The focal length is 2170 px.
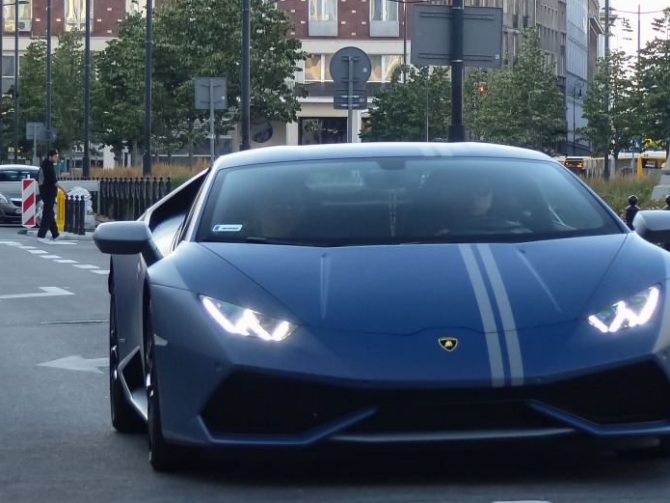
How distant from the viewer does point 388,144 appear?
371 inches

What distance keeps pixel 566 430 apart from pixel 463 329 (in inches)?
20.3

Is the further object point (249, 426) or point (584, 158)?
point (584, 158)

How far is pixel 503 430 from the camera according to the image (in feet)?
24.7

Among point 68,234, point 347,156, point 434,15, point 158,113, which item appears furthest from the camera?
point 158,113

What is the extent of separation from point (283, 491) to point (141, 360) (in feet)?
4.90

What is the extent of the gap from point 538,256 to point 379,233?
68 cm

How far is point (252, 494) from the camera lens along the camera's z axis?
754 cm

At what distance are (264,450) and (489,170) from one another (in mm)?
1873

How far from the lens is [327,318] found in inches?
295

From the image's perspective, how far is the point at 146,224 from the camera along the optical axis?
31.8ft

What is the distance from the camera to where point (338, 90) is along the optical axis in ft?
106

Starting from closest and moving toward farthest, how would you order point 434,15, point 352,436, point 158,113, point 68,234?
1. point 352,436
2. point 434,15
3. point 68,234
4. point 158,113

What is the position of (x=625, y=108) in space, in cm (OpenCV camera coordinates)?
(1020, -502, 7609)

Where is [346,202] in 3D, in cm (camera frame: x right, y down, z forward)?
(5, -19, 853)

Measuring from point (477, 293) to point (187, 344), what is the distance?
1.04 meters

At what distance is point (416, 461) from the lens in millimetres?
8330

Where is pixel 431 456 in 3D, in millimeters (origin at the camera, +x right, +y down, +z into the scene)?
(375, 795, 8446)

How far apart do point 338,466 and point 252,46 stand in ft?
215

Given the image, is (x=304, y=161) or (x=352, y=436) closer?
(x=352, y=436)

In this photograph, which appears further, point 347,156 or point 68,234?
point 68,234

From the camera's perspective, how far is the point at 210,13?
71849 mm

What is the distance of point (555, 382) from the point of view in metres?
7.45
